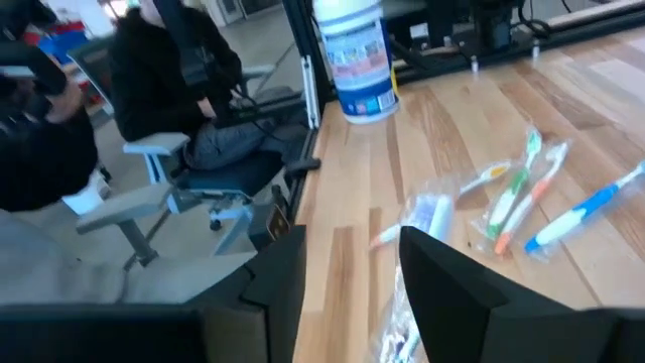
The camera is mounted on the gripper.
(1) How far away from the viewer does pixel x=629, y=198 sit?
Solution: 0.307 metres
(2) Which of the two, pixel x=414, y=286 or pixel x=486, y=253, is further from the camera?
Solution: pixel x=486, y=253
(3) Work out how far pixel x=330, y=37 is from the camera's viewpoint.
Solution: 0.520 metres
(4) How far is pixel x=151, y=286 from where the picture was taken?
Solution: 0.694 metres
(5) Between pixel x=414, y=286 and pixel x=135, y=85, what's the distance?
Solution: 1.271 metres
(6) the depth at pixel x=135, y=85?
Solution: 1.112 metres
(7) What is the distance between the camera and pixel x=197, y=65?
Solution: 0.697 metres
